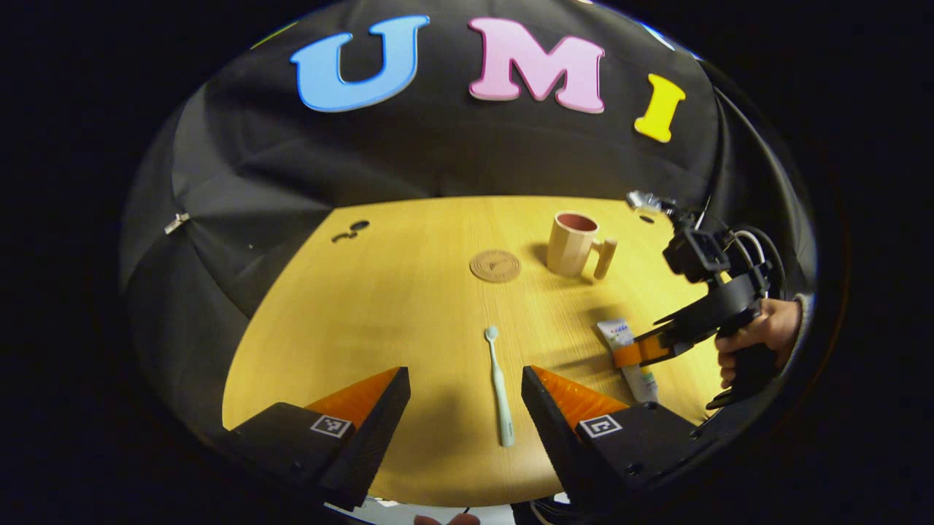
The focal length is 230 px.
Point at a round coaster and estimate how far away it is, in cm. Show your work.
Location: (494, 265)
Edges: (470, 266), (520, 266)
Size in the image = 520 - 470 = 50 px
Real size: about 9.3 cm
Distance from the camera = focal length * real size / size in the image = 230 * 9.3 / 50 = 42.8 cm
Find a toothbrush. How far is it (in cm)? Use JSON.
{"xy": [507, 436], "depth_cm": 18.6}
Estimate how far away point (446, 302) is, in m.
0.358
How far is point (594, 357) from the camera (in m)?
0.267
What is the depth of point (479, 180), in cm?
61.3
